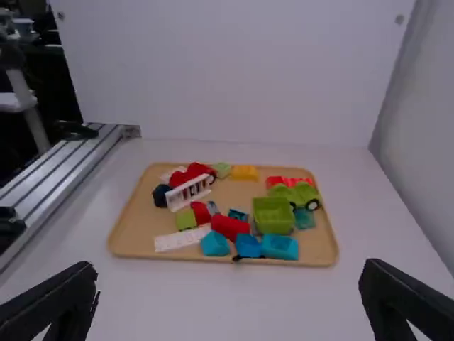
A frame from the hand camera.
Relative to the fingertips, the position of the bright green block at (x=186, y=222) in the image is higher.
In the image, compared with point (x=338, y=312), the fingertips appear higher.
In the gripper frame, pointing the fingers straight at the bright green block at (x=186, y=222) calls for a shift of 7.3 centimeters to the left and 21.2 centimeters down.
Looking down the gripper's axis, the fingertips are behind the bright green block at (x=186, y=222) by 32.6 centimeters.
